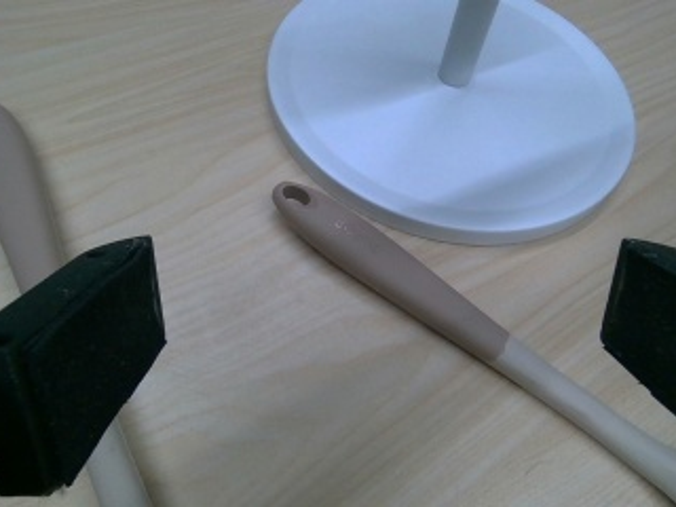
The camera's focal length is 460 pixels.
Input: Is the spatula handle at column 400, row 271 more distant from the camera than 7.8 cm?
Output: Yes
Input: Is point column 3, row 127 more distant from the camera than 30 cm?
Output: No
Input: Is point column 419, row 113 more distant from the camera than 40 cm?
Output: No
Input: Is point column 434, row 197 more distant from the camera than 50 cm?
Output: No
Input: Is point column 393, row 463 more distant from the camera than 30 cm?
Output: No
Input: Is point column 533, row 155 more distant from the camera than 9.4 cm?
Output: Yes
